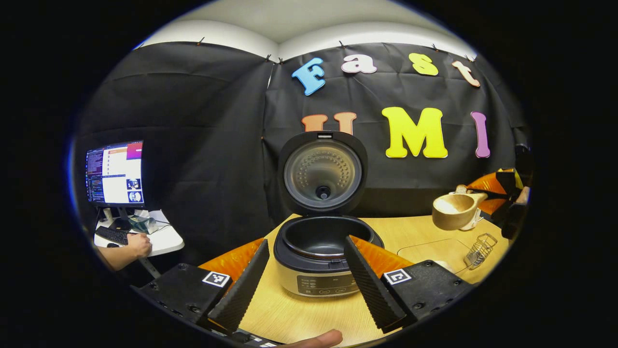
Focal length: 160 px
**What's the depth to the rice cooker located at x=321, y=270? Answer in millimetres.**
~178 millimetres

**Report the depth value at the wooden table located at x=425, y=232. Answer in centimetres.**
~44 centimetres

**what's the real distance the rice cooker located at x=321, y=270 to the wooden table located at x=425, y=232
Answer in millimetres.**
~527 millimetres

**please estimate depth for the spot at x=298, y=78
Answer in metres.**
~0.85 metres

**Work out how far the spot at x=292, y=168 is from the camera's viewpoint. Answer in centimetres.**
~36 centimetres

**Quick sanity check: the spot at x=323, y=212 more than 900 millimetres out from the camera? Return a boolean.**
false

